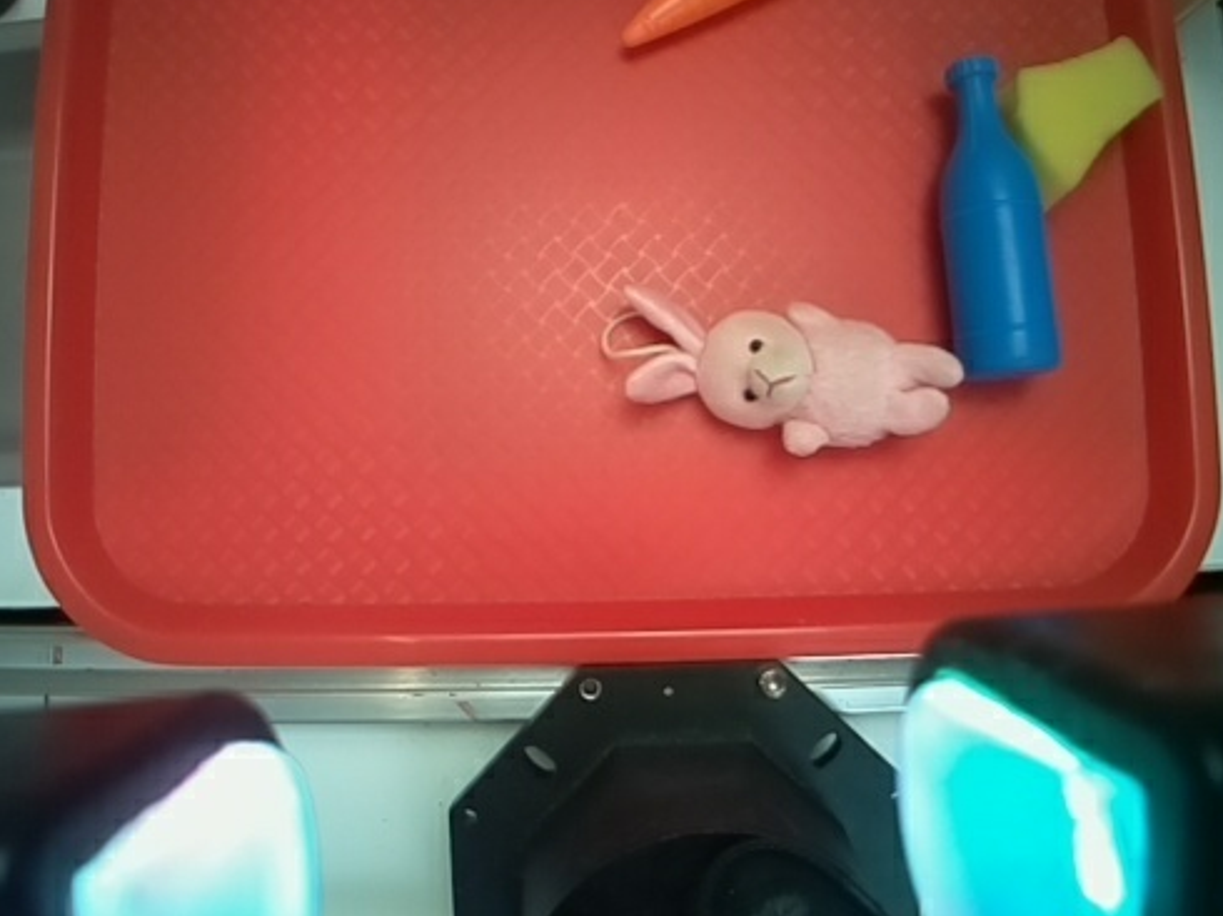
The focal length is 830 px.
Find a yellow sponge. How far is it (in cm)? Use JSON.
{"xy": [1084, 111], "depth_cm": 26.6}
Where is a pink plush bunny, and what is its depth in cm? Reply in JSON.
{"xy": [802, 373], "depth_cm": 25.6}
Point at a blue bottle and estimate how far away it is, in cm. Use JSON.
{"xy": [992, 238], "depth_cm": 26.5}
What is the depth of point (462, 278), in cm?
28.8
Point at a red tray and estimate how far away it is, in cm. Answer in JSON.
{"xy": [353, 340], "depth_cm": 28.6}
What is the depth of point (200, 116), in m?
0.290
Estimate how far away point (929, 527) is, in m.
0.285
